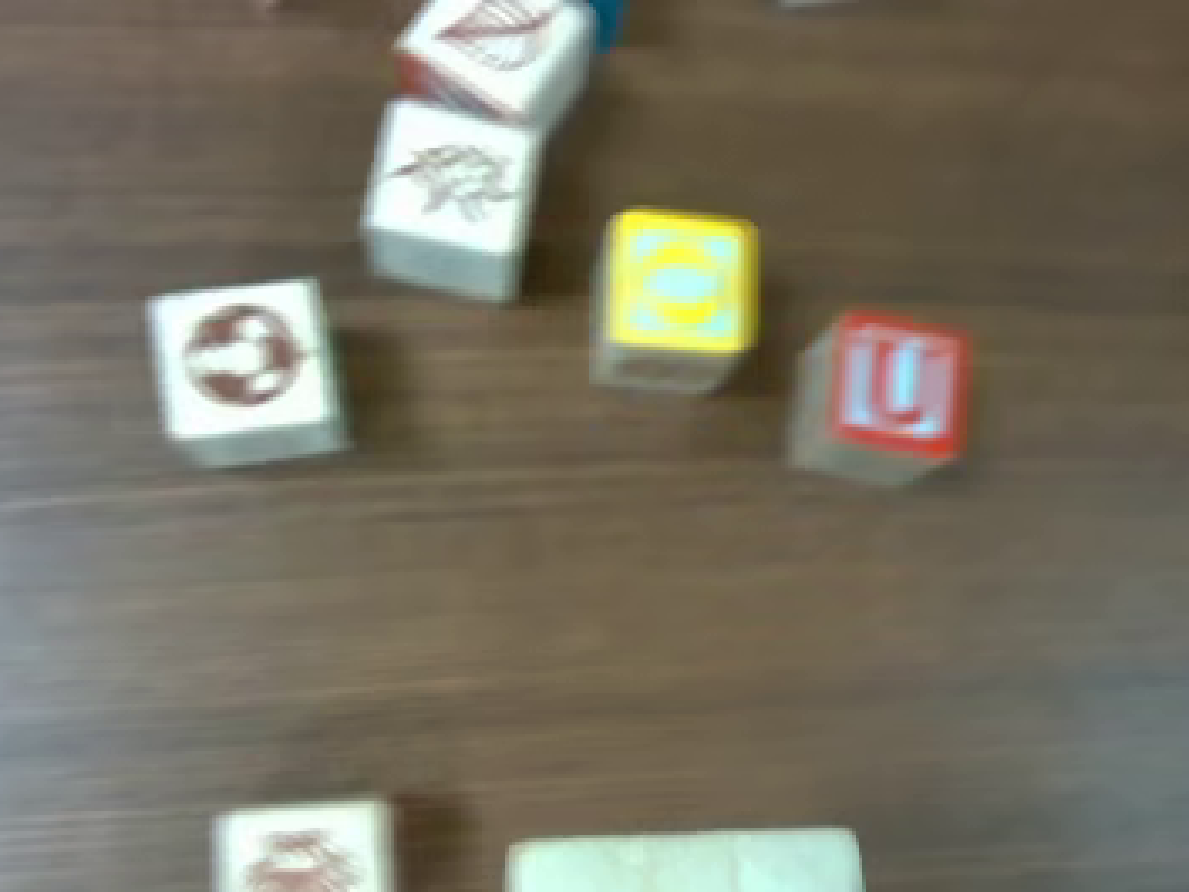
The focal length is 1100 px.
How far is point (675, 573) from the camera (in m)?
0.260
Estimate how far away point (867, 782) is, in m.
0.264
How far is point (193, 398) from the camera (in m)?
0.213
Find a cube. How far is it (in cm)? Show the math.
Position in the image: (453, 180)
Edge pixels: (432, 289), (470, 118)
Apparent size = √((470 − 432)² + (289 − 118)²) = 175 px
Physical size ≈ 3.8 cm
Depth = focal length × physical size ÷ apparent size = 1100 × 3.8 ÷ 175 = 23.9 cm
